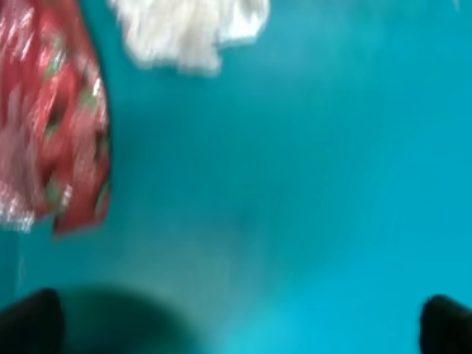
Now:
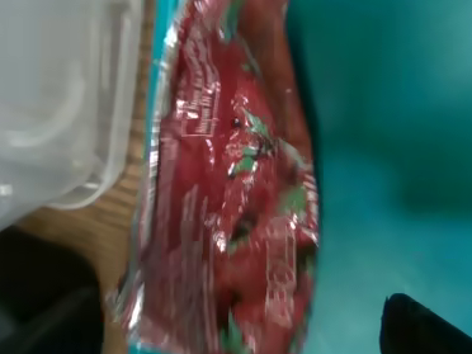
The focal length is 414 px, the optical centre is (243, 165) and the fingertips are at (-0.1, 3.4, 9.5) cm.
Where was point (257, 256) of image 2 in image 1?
[66, 138]
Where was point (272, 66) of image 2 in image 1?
[63, 5]
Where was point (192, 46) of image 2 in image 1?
out of view
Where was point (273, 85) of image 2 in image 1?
[66, 19]
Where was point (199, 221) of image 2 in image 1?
[22, 111]
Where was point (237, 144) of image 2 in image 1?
[45, 53]
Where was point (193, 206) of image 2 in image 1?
[17, 100]
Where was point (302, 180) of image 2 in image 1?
[93, 83]
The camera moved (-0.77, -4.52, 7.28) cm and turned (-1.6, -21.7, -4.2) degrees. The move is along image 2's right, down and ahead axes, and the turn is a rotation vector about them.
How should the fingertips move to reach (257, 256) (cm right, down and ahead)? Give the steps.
In image 1: (66, 138)
Lens distortion: small
With the camera's turn undone = (66, 138) rotated by (1.6, 21.7, 4.2) degrees = (235, 122)
Parallax in y = 122 - 256 = -134 px
Pixels from centre = 122 - 165 = -43 px
Depth = (focal length · move down - pixels from centre · move ahead) / parallax = (414 · (-4.52) - (-43) · 7.28) / (-134) = (-1871.28 - (-313.04)) / (-134) = -1558.24 / (-134) = 11.6 cm
Right of the camera = (x - centre x) · depth / focal length = (257 - 243) · 11.6 / 414 = 0.4 cm
Down from the camera = (y - centre y) · depth / focal length = (256 - 165) · 11.6 / 414 = 2.5 cm
Offset = (right, down, depth) - fingertips = (0.4, 2.5, 11.6) - (-0.1, 3.4, 9.5) = (0.5, -0.9, 2.1) cm
Would closing now pinch that exact spot? no
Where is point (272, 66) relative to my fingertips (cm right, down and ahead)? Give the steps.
In image 1: (63, 5)
Lens distortion: small
With the camera's turn undone = (63, 5) rotated by (1.6, 21.7, 4.2) degrees = (240, -2)
Parallax in y = -2 - 66 = -68 px
Pixels from centre = -2 - 165 = -167 px
Depth = (focal length · move down - pixels from centre · move ahead) / parallax = (414 · (-4.52) - (-167) · 7.28) / (-68) = (-1871.28 - (-1215.76)) / (-68) = -655.52 / (-68) = 9.6 cm
Right of the camera = (x - centre x) · depth / focal length = (272 - 243) · 9.6 / 414 = 0.7 cm
Down from the camera = (y - centre y) · depth / focal length = (66 - 165) · 9.6 / 414 = -2.3 cm
Offset = (right, down, depth) - fingertips = (0.7, -2.3, 9.6) - (-0.1, 3.4, 9.5) = (0.8, -5.7, 0.1) cm
Would closing now pinch that exact spot? no
